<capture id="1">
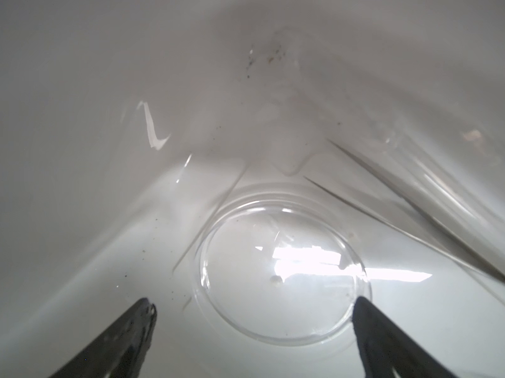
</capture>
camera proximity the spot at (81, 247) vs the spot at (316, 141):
The spot at (316, 141).
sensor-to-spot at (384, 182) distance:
9 centimetres.
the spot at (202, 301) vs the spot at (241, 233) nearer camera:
The spot at (241, 233).
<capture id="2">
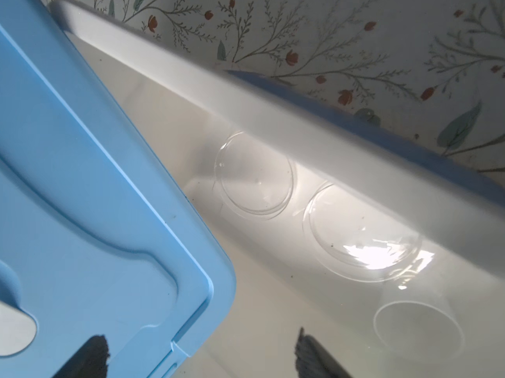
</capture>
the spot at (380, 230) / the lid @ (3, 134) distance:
28 centimetres.
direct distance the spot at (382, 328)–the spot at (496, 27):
24 centimetres.
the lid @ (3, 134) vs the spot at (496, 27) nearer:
The lid @ (3, 134).
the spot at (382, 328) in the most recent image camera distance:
29 centimetres.
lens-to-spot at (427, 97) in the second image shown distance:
22 centimetres.
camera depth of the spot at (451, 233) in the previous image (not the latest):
10 centimetres.
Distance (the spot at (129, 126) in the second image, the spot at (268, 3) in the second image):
19 centimetres.
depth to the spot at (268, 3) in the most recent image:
24 centimetres.
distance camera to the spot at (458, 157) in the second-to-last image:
9 centimetres.
